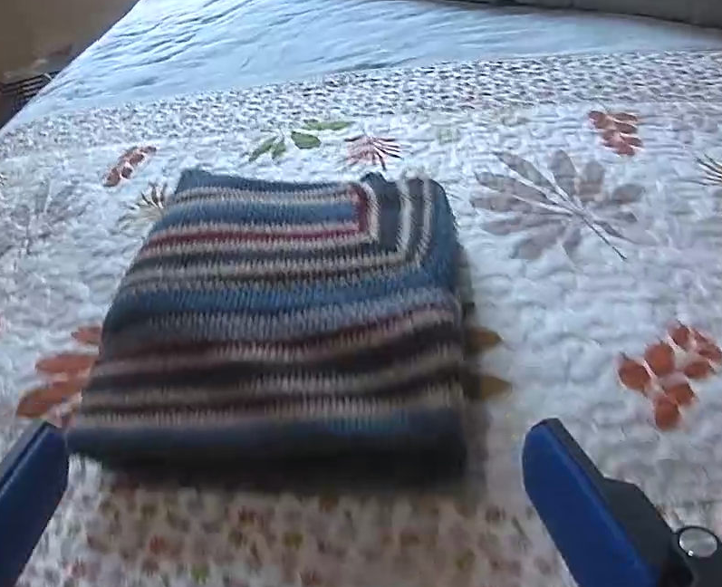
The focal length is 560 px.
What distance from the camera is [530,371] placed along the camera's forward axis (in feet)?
1.311

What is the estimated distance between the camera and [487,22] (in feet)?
2.975

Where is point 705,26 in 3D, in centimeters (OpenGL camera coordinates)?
(60.0, 43.7, -73.3)

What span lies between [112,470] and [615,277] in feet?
1.478

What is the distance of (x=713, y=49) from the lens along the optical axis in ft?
2.384

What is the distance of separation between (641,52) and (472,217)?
0.494 metres

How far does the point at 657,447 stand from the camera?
340 millimetres

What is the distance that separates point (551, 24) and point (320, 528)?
2.917 ft

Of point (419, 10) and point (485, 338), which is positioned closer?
point (485, 338)

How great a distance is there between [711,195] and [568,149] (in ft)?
0.581

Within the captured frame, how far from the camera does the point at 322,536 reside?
1.129ft

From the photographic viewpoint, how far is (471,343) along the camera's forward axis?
1.379 ft

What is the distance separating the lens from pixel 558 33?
82.9 centimetres

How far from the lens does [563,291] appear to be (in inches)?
17.87

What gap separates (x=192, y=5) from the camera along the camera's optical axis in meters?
1.262

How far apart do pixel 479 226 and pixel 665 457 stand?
11.13 inches

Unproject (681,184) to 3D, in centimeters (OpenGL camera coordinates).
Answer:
(34.9, 11.2, -52.2)

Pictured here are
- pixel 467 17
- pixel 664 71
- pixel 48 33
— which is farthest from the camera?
pixel 48 33

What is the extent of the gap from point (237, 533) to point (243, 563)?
0.023 metres

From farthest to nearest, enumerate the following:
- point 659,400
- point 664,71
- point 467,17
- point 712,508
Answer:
1. point 467,17
2. point 664,71
3. point 659,400
4. point 712,508

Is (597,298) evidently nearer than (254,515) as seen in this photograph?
No

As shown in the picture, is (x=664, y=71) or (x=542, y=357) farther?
(x=664, y=71)

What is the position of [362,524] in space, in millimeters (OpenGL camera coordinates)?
(4, -152, -347)
